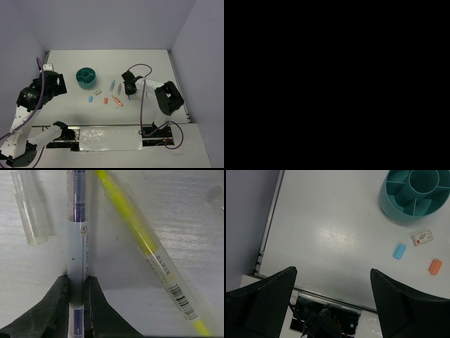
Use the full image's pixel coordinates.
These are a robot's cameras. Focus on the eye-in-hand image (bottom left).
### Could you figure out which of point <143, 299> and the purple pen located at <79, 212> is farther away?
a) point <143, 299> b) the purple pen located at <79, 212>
a

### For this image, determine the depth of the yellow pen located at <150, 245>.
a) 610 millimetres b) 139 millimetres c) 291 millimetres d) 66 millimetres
b

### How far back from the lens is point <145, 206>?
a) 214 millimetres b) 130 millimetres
b

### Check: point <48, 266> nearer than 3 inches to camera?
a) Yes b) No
b

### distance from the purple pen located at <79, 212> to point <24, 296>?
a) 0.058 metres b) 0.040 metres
a

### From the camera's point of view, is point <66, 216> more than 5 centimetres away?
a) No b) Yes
b

